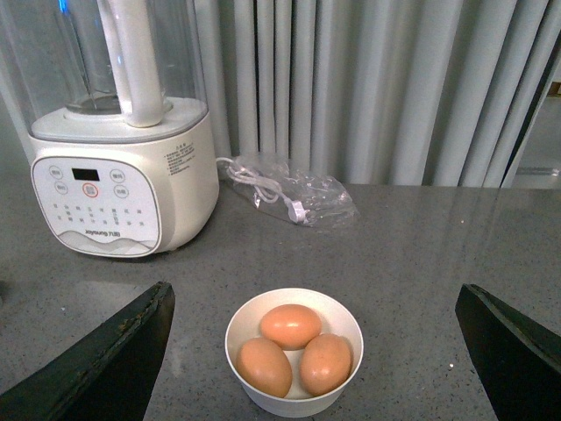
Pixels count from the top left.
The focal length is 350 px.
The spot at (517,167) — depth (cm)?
Maybe 67.1cm.
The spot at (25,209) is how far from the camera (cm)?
About 58.4cm from the camera.
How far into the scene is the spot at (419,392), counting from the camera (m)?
Around 0.305m.
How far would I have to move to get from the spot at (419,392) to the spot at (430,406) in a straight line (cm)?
Close to 1.4cm.
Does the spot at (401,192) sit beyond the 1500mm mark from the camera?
No
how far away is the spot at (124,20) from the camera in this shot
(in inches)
I'd say 12.7in.
